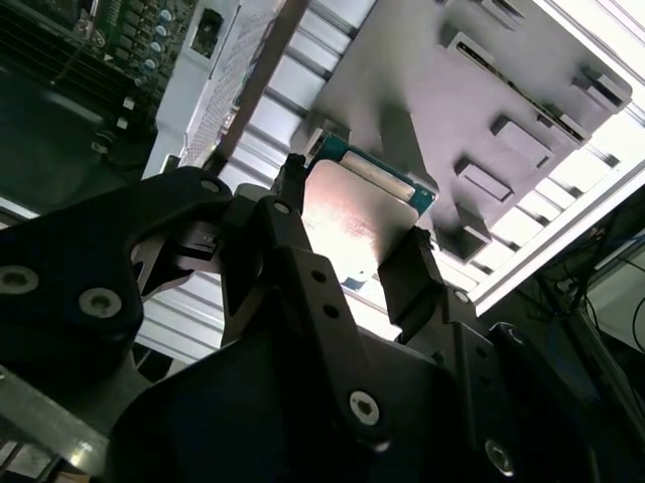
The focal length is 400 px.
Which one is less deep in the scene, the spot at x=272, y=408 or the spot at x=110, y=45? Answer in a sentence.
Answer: In the depth comparison of the spot at x=272, y=408 and the spot at x=110, y=45, the closer one is the spot at x=272, y=408.
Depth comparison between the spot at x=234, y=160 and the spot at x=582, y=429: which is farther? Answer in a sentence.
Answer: Looking at the spot at x=234, y=160 and the spot at x=582, y=429, the one further back is the spot at x=234, y=160.
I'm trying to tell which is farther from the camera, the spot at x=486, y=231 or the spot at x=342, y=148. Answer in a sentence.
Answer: From the camera's viewpoint, the farther of the spot at x=486, y=231 and the spot at x=342, y=148 is the spot at x=486, y=231.
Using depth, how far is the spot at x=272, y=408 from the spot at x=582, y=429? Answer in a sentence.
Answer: A string stretched from the spot at x=272, y=408 to the spot at x=582, y=429 would measure 67mm.
